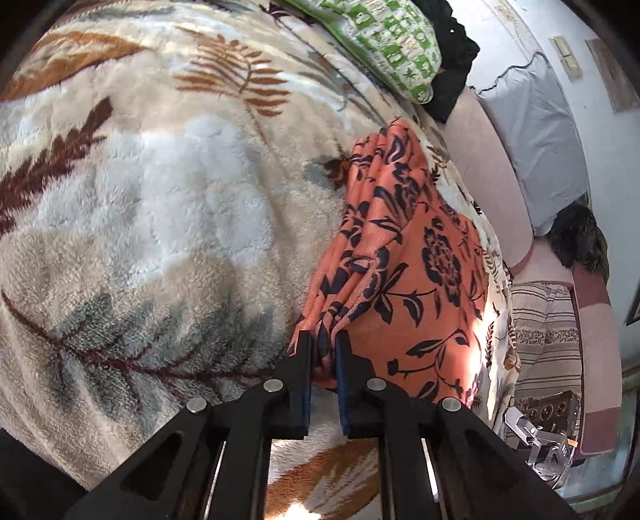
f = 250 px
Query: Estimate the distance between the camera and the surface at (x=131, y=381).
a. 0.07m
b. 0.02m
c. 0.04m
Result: a
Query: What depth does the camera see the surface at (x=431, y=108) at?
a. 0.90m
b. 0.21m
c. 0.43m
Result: c
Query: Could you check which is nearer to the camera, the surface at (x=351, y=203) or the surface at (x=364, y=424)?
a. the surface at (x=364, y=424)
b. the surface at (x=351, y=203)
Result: a
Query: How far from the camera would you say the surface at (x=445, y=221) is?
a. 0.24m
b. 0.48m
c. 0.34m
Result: a
